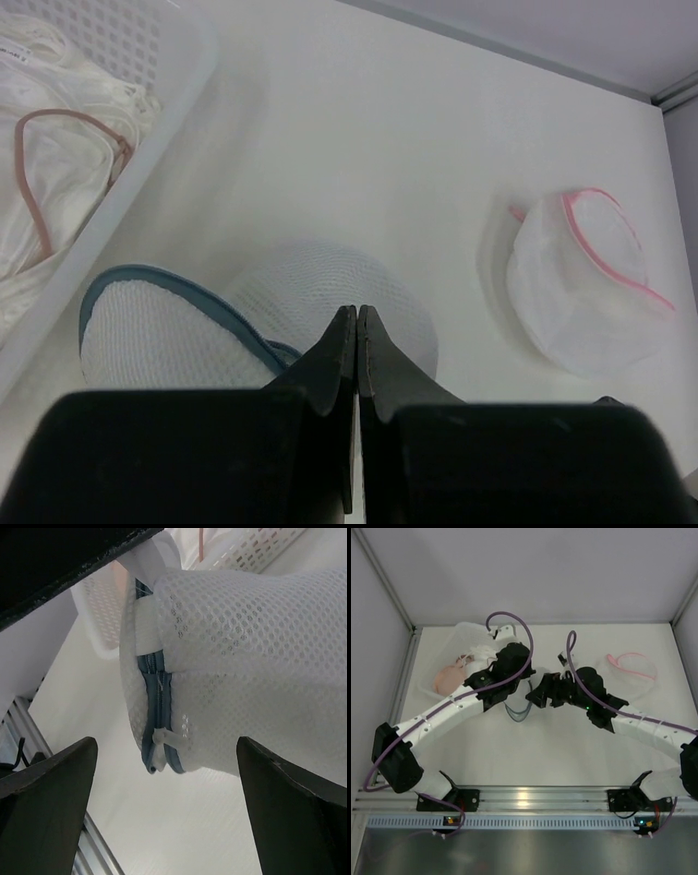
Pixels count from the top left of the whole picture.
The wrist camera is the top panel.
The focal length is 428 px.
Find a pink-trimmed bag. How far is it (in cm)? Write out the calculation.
Position in the image: (576, 288)
Edges: (538, 200), (625, 367)
Size in pixels = sqrt((625 - 538)^2 + (367 - 200)^2) = 188 px
Real size ≈ 20.2 cm
Distance = focal length * real size / size in pixels = 428 * 20.2 / 188 = 46.0 cm
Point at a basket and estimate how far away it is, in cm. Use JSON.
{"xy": [163, 77], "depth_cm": 33.9}
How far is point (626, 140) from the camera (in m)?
0.612
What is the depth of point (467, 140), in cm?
50.1
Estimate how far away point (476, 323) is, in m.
0.449
